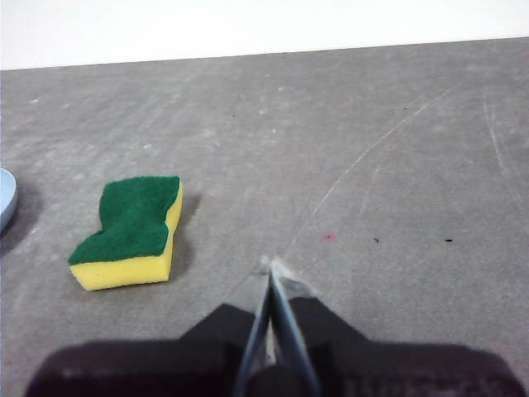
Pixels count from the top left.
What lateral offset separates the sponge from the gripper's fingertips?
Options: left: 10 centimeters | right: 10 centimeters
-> left: 10 centimeters
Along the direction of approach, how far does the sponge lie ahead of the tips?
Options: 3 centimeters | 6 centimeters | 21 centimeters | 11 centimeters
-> 11 centimeters
